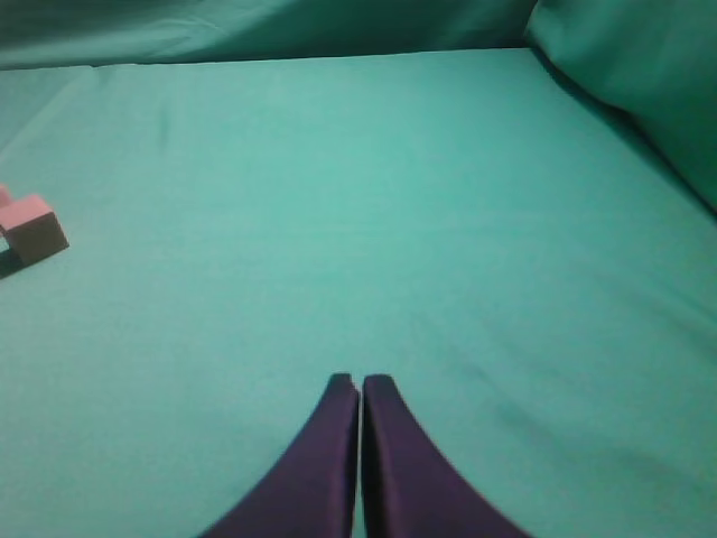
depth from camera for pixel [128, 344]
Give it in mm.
About 294 millimetres

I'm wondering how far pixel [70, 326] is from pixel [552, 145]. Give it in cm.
About 36.2 centimetres

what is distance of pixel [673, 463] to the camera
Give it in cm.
About 22.9 centimetres

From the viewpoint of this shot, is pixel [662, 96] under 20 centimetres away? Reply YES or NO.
NO

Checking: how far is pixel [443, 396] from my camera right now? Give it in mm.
About 259 millimetres

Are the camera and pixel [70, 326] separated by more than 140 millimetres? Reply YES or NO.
YES

